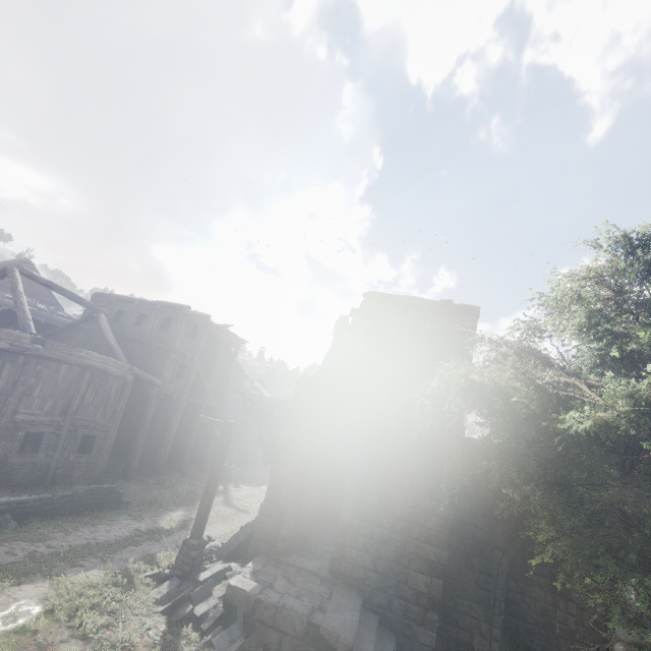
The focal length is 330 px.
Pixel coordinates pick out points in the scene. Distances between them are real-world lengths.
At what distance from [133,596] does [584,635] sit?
498 inches

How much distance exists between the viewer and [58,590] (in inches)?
304

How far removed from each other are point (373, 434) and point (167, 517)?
10.2m

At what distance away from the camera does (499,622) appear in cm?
991

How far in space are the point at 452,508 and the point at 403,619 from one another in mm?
3422

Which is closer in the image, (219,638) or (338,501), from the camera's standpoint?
(219,638)

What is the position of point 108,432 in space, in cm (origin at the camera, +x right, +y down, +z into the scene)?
(-1121, 554, 1680)

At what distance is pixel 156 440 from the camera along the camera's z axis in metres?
23.0

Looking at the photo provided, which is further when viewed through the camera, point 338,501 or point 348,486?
point 338,501

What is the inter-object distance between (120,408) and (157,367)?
153 inches

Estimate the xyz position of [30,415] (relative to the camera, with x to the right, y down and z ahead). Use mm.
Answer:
(-12277, 3740, 13523)

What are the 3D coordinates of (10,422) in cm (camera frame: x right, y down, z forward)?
(-1252, 386, 1295)

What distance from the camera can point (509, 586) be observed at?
41.3 feet

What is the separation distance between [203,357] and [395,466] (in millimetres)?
20203

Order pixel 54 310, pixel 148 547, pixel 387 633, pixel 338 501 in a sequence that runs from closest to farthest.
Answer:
pixel 387 633, pixel 148 547, pixel 338 501, pixel 54 310

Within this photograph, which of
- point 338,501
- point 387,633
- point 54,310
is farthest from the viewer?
point 54,310

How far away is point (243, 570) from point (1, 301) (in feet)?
93.0

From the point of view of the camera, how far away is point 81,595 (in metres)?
7.86

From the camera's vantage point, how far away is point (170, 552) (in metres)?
10.9

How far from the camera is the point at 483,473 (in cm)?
1113

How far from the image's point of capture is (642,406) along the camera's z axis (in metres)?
3.83

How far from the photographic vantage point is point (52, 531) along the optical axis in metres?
10.3
